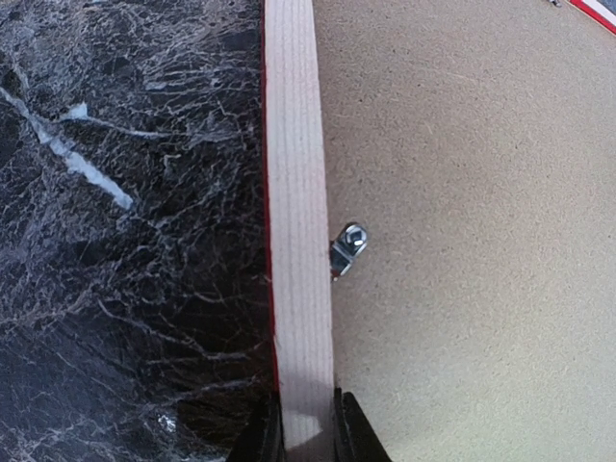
Operator: need distance the spot at x=551, y=256 to the spot at x=551, y=44
(in inches) Answer in JSON.
Robot: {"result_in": 4.3}
Operator: The spot at x=404, y=57 from the spot at x=520, y=369, distance? (in inches) Answer in JSON.
Robot: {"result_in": 5.0}
Operator: Find the distance between the spot at x=513, y=121 and the camera. (in inches) Answer in JSON.
Robot: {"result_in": 4.2}
Operator: Estimate the distance that separates the spot at x=513, y=121 and the spot at x=250, y=319. (in inches) Answer in JSON.
Robot: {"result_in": 4.8}
